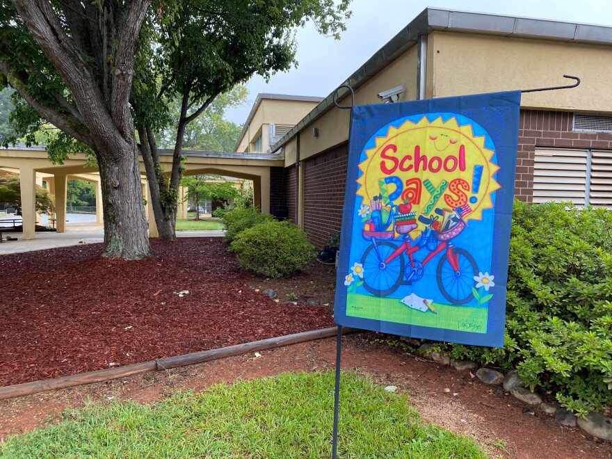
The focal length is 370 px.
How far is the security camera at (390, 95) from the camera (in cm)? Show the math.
Edge pixels: (378, 98), (404, 88)
Physical size ≈ 37.7 cm
Apparent size = √((404 - 378)² + (98 - 88)²) = 28 px
Distance = focal length · physical size / apparent size = 370 · 37.7 / 28 = 498.2 cm
